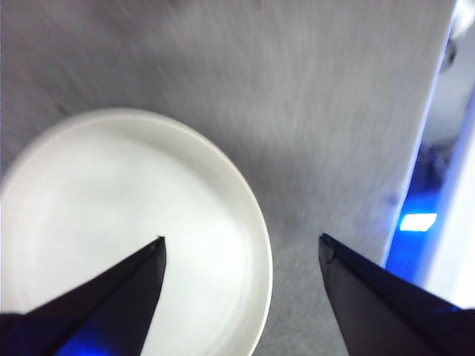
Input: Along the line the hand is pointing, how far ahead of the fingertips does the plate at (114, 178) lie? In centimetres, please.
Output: 13 centimetres ahead.
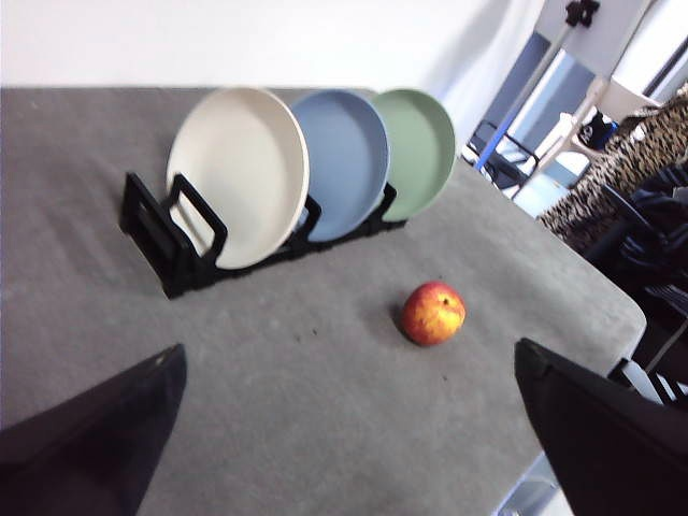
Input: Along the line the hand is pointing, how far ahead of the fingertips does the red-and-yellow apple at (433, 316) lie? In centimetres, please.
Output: 39 centimetres ahead.
